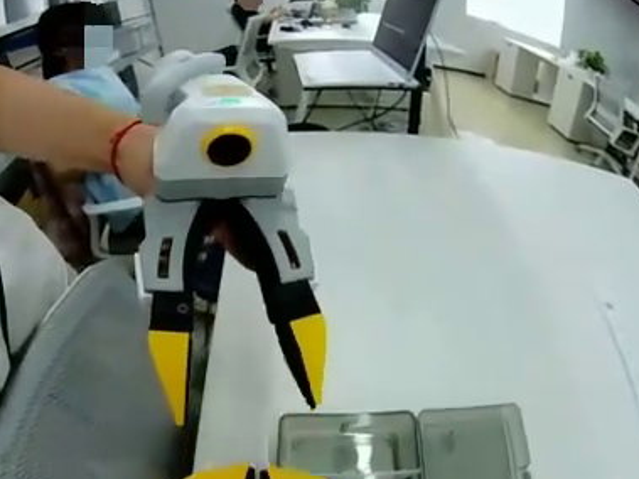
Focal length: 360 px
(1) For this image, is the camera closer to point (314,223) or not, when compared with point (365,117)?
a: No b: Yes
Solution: b
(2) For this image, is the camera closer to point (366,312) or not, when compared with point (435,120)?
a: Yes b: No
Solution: a
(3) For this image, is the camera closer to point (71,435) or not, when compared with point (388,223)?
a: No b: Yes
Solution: b
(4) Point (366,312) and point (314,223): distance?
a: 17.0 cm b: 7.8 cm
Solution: a
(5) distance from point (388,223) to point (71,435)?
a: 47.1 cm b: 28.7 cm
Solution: a
